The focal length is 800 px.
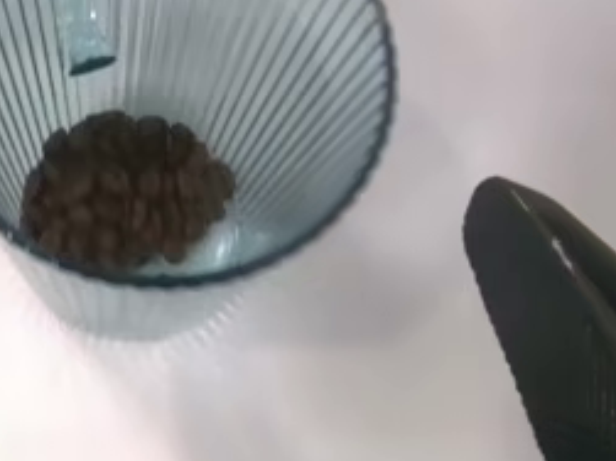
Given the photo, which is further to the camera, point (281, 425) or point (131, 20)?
point (281, 425)

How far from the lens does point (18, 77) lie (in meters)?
0.186

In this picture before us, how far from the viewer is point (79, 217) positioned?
22.5 cm

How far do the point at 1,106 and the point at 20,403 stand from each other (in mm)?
90

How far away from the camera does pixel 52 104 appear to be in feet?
0.700

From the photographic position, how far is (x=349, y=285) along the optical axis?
257mm

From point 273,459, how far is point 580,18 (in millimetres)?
187

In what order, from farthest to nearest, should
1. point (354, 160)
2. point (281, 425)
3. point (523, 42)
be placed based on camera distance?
point (523, 42)
point (281, 425)
point (354, 160)

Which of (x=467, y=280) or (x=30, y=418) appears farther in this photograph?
(x=467, y=280)

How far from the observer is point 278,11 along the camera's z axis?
18.0 cm

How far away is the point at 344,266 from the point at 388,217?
0.073 feet

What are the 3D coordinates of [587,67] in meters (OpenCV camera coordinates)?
(0.092, -0.056, 0.300)

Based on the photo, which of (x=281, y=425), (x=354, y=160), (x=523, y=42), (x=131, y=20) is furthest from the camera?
(x=523, y=42)

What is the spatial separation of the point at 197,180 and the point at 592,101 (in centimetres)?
14.3

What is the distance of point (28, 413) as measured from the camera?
220mm

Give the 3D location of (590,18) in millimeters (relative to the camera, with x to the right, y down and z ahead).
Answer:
(95, -74, 306)

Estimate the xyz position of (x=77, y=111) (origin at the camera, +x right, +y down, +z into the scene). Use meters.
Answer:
(-0.067, -0.035, 0.226)

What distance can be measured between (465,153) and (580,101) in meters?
0.047

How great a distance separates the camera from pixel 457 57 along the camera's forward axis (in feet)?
0.947

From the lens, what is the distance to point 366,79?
0.516ft

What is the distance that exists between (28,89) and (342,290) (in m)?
0.115

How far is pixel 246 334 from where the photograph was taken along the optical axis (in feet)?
0.799

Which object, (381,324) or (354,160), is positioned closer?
(354,160)
